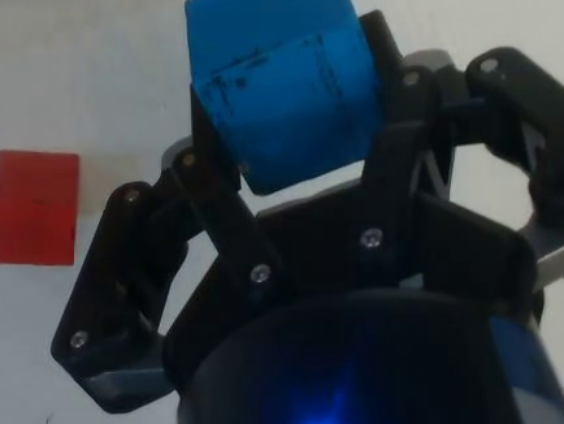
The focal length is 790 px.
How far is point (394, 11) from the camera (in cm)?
43.9
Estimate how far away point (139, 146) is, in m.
0.48
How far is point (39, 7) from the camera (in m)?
0.42
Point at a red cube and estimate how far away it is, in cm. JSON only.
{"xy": [33, 198], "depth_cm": 44.3}
